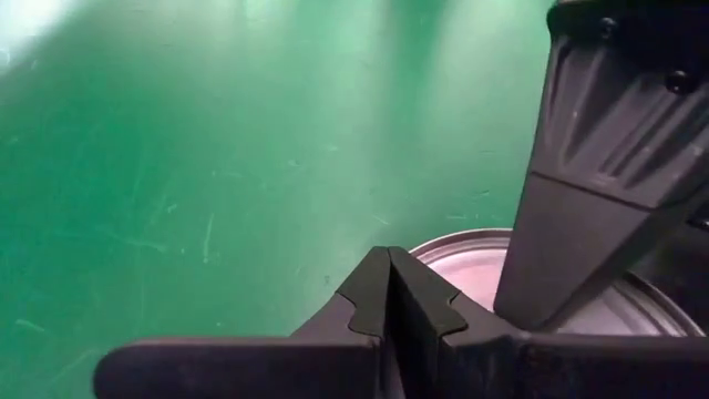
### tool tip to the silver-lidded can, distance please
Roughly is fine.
Roughly 6cm

